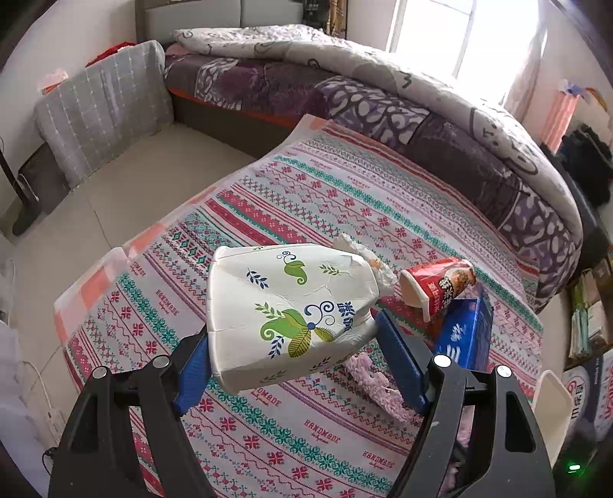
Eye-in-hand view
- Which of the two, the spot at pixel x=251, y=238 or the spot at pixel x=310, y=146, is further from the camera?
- the spot at pixel x=310, y=146
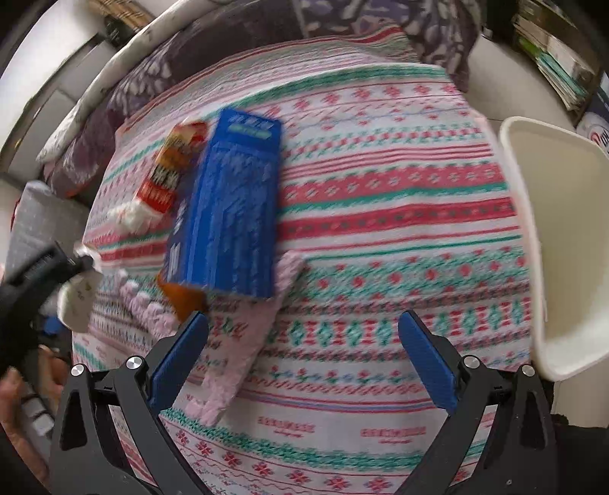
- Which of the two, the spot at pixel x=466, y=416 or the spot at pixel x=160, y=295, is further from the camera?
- the spot at pixel x=160, y=295
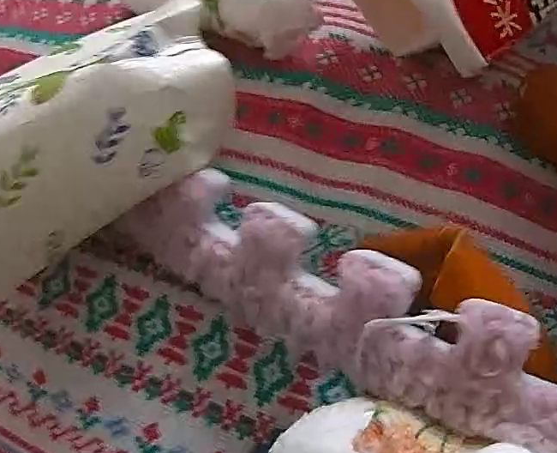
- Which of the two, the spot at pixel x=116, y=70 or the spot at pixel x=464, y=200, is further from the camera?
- the spot at pixel x=464, y=200
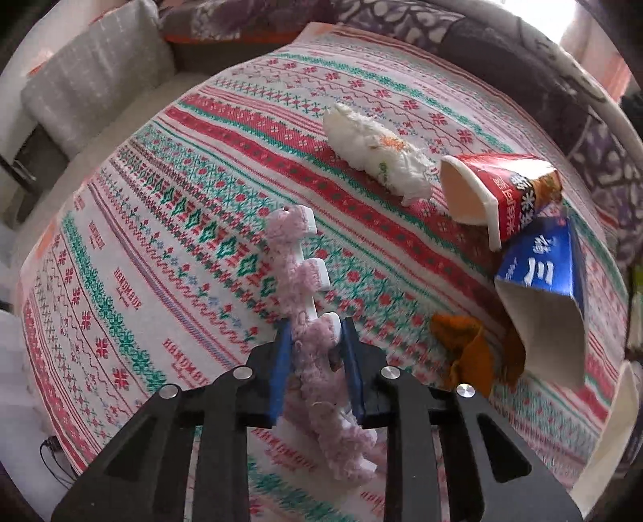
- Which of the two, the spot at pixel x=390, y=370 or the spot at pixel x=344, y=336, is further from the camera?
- the spot at pixel x=344, y=336
